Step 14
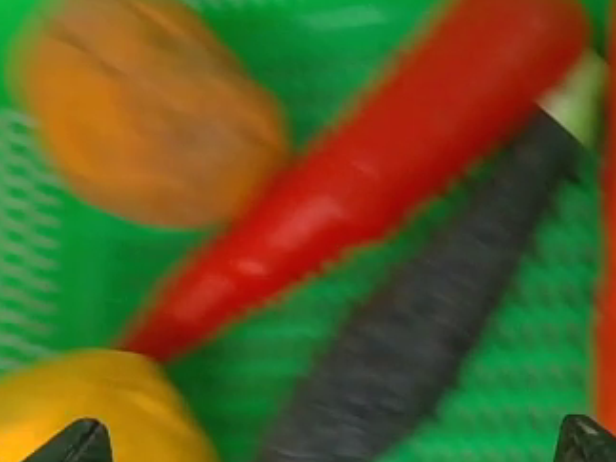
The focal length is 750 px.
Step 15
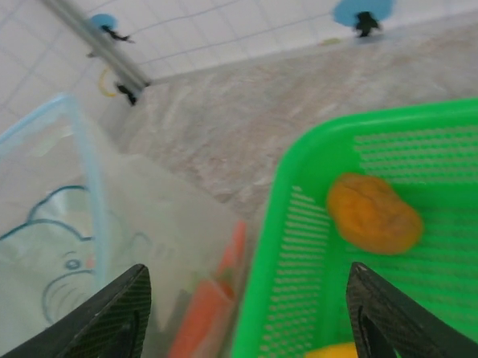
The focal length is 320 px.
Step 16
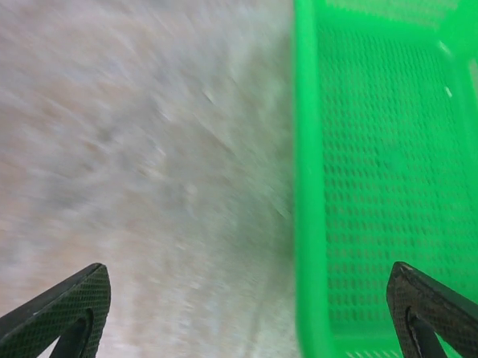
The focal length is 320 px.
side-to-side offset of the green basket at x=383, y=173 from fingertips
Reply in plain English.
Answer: In the left-right direction, the green basket at x=383, y=173 is displaced from the claw by 12.6 centimetres right.
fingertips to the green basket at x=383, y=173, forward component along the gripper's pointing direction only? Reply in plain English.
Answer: Projected onto the approach axis, the distance from the fingertips to the green basket at x=383, y=173 comes to 18.6 centimetres.
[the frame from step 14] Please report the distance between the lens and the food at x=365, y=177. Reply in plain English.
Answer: The depth at the food at x=365, y=177 is 20.9 centimetres.
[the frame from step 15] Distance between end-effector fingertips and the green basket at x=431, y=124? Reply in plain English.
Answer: Distance from the fingertips to the green basket at x=431, y=124: 23.4 centimetres.
